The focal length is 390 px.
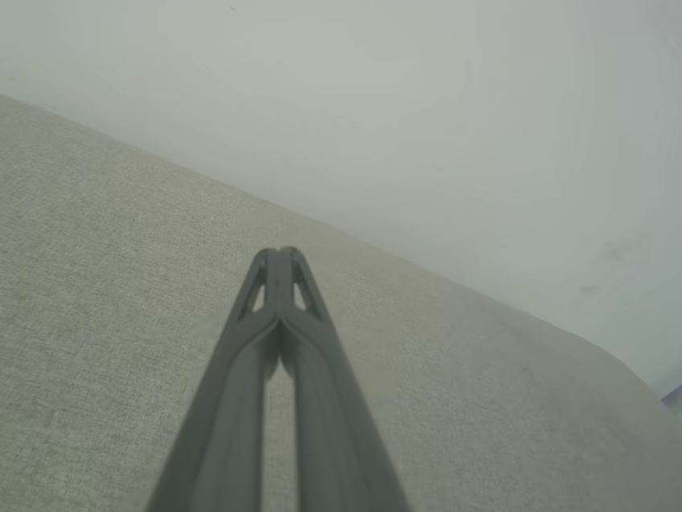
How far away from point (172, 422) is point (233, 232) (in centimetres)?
20.0

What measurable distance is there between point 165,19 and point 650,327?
1168mm

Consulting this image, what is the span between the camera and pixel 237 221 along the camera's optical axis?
1.267 ft

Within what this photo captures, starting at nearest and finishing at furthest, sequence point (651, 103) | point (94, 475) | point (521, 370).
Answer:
point (94, 475) → point (521, 370) → point (651, 103)

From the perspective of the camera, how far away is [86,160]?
339 millimetres

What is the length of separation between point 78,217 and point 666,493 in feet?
1.896

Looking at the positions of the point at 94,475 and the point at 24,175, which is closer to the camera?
the point at 94,475

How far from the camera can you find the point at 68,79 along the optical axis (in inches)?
21.19

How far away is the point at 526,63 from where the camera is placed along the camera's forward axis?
1.970 ft

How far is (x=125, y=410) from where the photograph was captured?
0.627 feet

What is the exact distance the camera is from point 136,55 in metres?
0.530

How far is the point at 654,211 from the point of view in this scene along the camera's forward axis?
784mm

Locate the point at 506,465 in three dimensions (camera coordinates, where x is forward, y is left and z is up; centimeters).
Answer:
(31.0, -12.1, -15.3)

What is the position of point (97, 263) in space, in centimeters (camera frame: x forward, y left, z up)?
(24.8, 16.4, -0.5)

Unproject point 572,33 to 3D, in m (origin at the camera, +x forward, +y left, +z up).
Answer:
(0.582, -0.339, 0.326)

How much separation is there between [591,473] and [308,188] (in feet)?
1.686

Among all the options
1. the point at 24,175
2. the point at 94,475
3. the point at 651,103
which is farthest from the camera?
the point at 651,103

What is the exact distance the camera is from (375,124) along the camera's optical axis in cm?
62.7

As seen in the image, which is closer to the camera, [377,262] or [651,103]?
[377,262]

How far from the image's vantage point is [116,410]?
189mm

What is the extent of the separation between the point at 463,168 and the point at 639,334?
25.76 inches

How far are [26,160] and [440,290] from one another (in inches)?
17.71
